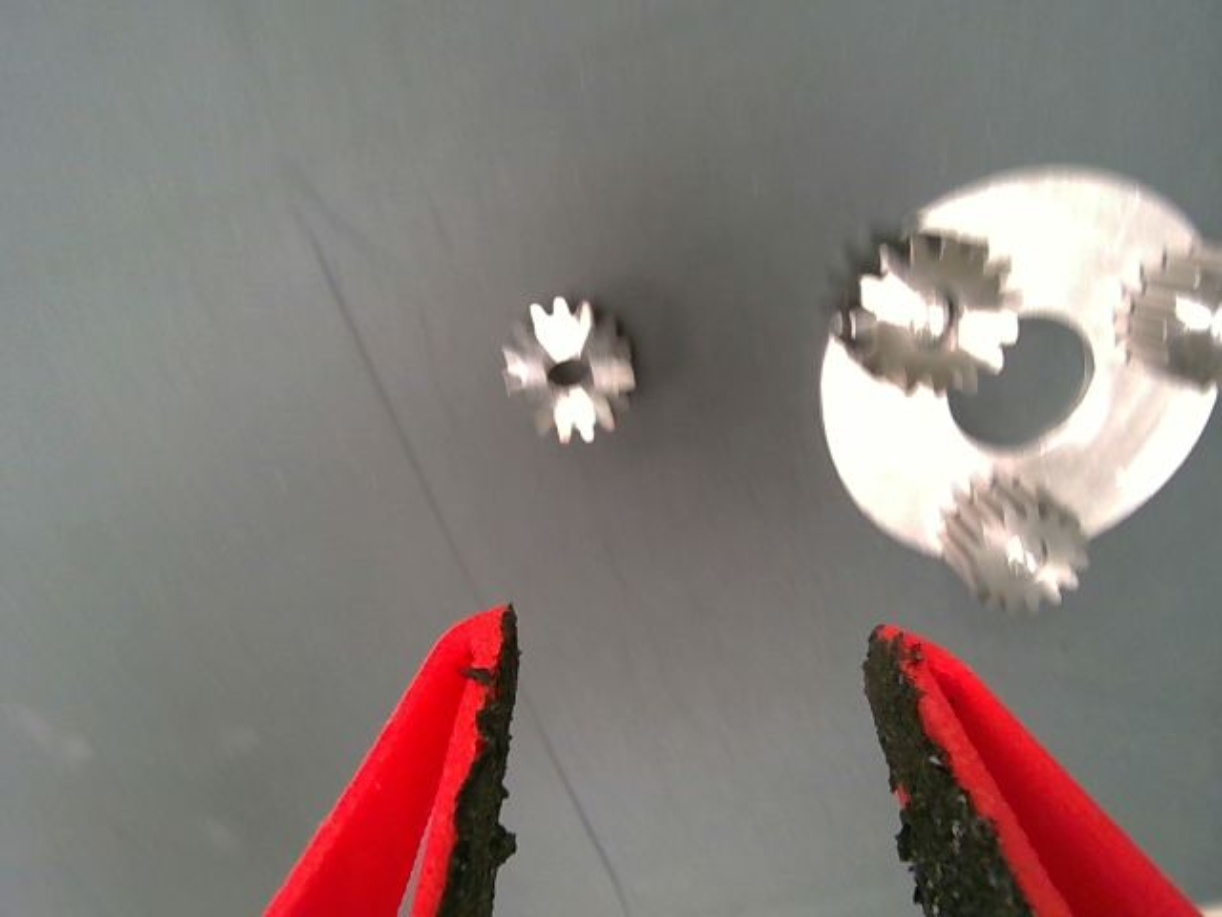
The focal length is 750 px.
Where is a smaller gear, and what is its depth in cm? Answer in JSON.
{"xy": [566, 362], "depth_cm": 24.8}
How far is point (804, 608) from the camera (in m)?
0.31
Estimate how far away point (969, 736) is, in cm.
7.8
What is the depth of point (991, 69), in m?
0.23
